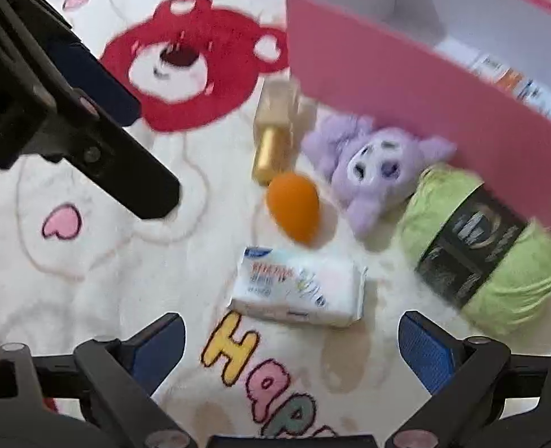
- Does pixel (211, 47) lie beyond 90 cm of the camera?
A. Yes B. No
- B.
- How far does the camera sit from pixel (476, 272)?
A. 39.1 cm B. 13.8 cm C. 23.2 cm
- C.
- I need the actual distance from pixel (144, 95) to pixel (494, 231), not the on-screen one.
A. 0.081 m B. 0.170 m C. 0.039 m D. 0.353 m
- D.
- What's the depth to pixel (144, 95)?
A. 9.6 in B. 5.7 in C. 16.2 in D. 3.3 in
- C.
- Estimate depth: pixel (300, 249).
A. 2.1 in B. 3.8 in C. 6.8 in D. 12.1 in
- D.
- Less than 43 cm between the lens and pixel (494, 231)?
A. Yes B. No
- A.
